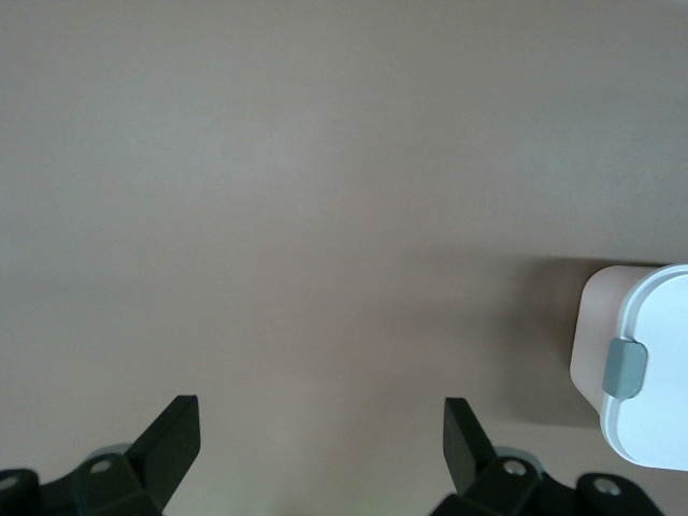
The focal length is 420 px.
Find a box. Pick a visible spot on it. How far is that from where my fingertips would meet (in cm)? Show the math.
Where the fingertips would meet: at (321, 420), depth ≈ 16.4 cm
Box: at (641, 370), depth ≈ 44.8 cm
Forward = object depth − fingertip depth = 44.8 − 16.4 = 28.4 cm
Right of the fingertips ≈ 32.9 cm
Down from the fingertips ≈ 5.5 cm
Straight-line distance = √(forward² + right² + down²) = √(28.4² + 32.9² + 5.5²) = 43.8 cm
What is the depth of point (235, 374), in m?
0.634
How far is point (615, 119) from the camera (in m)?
0.560
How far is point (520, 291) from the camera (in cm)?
60.1
